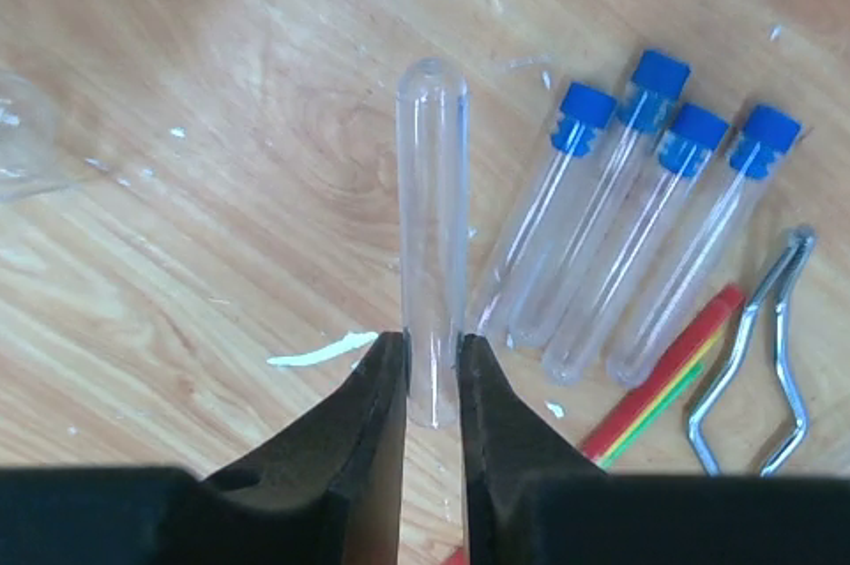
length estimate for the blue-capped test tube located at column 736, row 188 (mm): 86
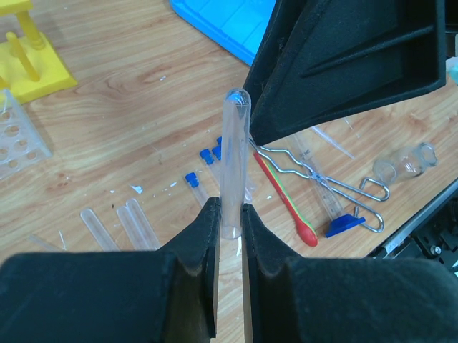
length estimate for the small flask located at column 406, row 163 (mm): 82
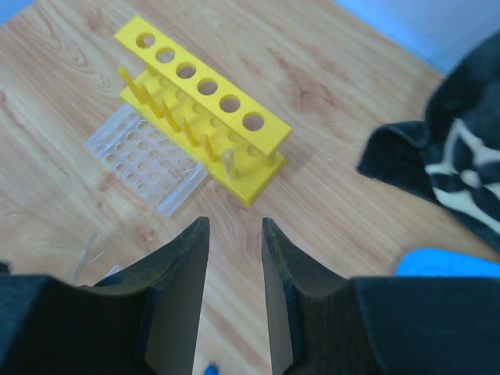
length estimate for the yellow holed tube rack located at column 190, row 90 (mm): 244
